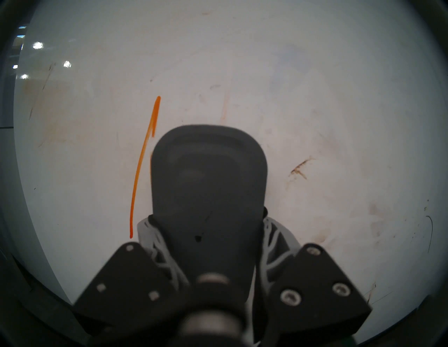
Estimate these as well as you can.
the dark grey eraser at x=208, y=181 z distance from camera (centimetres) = 8.6
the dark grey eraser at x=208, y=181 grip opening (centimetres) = 6.3
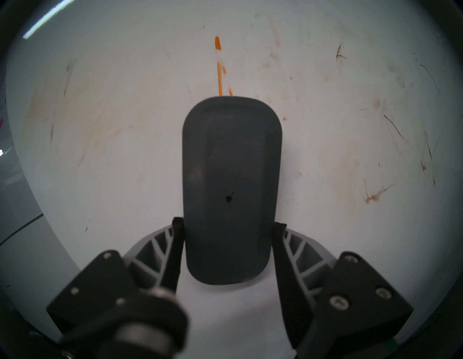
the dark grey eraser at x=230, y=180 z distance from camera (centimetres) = 10.0
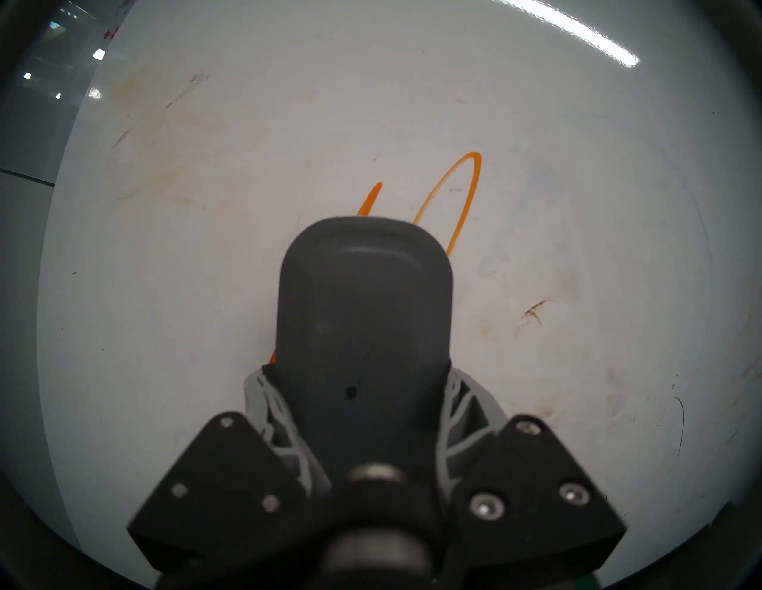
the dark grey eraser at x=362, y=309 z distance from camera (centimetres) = 8.9
